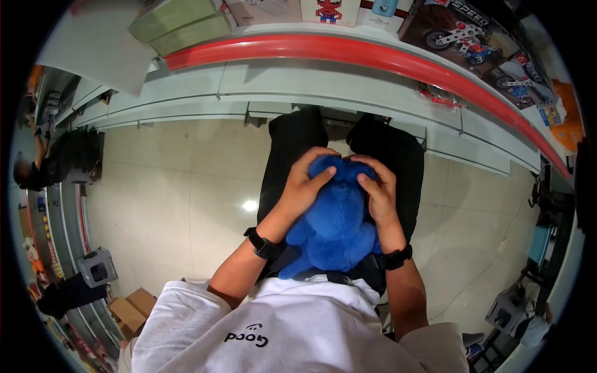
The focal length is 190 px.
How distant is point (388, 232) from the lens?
32.4cm

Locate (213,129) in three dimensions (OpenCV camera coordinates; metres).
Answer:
(-0.510, -0.336, 1.021)

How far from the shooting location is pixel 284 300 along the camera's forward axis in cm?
31.6

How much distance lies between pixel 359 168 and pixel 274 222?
0.564 ft

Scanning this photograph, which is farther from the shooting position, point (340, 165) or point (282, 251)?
point (282, 251)

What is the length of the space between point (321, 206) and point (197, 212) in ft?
3.358

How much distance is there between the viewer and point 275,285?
37.6 cm

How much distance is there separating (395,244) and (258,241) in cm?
25.9

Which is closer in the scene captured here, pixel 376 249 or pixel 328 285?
pixel 328 285

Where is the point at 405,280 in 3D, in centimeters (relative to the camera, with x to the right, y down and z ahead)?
(21.1, 18.8, 30.2)

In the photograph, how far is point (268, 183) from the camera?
0.415 meters

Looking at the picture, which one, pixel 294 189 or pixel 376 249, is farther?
pixel 376 249

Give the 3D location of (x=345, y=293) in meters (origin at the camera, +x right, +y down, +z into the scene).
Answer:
(0.091, 0.211, 0.324)

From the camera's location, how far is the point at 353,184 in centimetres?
32.4

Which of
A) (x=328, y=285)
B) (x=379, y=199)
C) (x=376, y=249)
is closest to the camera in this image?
(x=379, y=199)

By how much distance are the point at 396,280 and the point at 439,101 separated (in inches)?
21.35

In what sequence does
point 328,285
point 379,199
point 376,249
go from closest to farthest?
point 379,199
point 328,285
point 376,249

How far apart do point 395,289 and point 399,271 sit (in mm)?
42

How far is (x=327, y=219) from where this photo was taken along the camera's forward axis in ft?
1.042

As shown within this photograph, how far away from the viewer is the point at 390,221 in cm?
31.9

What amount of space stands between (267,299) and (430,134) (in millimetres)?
942

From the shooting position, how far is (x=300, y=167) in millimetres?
313

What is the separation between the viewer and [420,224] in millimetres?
952
